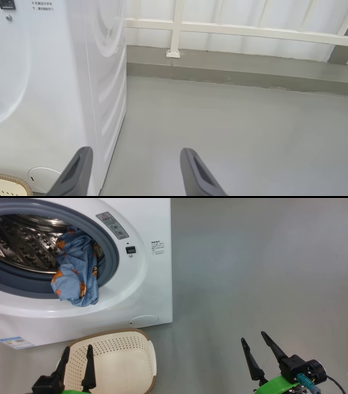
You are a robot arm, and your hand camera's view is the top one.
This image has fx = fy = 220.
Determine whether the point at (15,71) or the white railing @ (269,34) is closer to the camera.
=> the point at (15,71)
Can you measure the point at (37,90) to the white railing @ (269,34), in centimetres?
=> approx. 101.4 centimetres
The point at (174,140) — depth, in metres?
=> approx. 0.697 metres
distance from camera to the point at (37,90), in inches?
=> approx. 12.5 inches
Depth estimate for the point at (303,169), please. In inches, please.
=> approx. 26.1 inches
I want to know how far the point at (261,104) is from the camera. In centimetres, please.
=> approx. 93.3 centimetres
